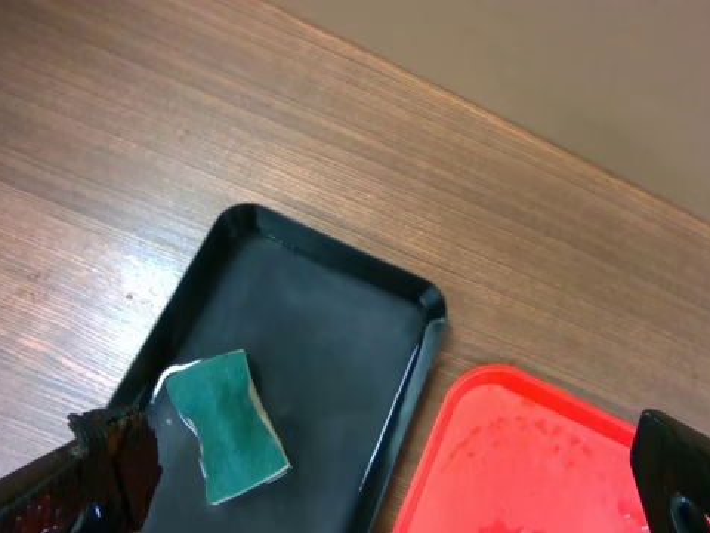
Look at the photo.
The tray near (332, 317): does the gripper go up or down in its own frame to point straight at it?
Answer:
It's down.
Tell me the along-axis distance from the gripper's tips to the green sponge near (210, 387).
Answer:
7.2 inches or so.
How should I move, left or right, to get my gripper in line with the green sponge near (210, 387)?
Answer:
I'd say left.
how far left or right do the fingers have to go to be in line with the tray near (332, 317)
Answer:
1.9 inches left, more or less.
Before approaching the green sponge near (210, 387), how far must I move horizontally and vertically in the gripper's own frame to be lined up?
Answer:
It's 4.8 inches left and 5.6 inches down.
